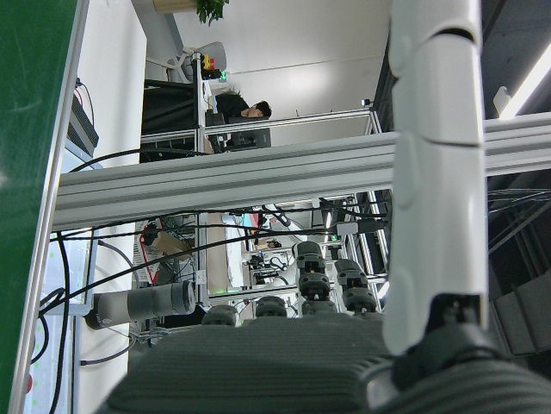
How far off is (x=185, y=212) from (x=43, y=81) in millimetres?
199

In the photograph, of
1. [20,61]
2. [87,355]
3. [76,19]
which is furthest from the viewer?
[87,355]

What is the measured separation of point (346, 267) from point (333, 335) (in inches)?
5.74

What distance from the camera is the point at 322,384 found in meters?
0.080

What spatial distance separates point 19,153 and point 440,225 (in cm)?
28.3

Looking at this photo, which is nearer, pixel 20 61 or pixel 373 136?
pixel 20 61

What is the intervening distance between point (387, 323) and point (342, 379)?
0.051ft

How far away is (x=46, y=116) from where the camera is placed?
30.7cm

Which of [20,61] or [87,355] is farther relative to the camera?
[87,355]

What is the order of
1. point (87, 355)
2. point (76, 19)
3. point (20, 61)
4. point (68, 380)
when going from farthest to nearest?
point (87, 355) > point (68, 380) > point (76, 19) > point (20, 61)

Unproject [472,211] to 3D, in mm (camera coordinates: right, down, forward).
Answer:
(37, 0, 75)

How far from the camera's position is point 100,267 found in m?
0.902

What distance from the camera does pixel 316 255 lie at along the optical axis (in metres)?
0.242

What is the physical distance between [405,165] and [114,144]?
112.9cm

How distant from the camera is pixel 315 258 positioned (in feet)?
0.775

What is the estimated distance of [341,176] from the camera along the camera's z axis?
0.456 metres

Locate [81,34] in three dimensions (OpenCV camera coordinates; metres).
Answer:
(-0.192, -0.172, 0.391)

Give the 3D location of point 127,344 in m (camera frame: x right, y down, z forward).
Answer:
(-0.403, 0.364, 1.080)

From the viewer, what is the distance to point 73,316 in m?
0.791

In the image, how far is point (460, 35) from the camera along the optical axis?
84 mm

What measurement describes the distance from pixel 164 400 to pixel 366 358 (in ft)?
0.143

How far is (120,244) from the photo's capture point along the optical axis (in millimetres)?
1026

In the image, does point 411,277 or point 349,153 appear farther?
point 349,153
